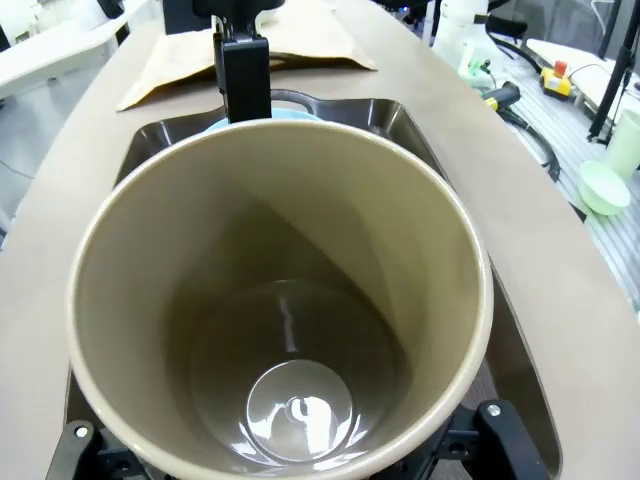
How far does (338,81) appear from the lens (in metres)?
0.452

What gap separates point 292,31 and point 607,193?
2.012ft

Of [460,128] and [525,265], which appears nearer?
[525,265]

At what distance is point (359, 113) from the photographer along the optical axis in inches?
14.60

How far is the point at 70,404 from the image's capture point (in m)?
0.171

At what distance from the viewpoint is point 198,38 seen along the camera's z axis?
0.561 meters

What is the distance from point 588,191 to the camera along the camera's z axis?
481 millimetres

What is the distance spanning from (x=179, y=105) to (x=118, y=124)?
8.4 cm

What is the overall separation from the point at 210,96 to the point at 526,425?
0.478 metres

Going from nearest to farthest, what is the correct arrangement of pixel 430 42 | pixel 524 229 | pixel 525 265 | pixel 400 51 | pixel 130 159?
pixel 525 265 → pixel 524 229 → pixel 130 159 → pixel 400 51 → pixel 430 42

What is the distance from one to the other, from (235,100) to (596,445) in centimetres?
33.6

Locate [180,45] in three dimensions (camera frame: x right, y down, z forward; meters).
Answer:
(-0.226, -0.348, 0.529)

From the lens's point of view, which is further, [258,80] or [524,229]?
[524,229]

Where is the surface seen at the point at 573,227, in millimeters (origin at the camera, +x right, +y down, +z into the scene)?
(255, -20, 290)

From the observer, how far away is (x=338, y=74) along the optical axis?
0.466 metres

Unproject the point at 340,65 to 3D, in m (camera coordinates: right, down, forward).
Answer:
(0.042, -0.268, 0.485)

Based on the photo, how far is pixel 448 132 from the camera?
1.240 ft

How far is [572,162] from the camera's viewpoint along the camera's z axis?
58.8 cm

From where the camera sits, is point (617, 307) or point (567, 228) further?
point (567, 228)

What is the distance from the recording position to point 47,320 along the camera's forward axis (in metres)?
0.233

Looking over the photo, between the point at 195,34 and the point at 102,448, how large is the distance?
2.268 ft

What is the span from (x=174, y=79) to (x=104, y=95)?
0.492 ft

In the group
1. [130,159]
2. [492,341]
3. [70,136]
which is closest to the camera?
[492,341]
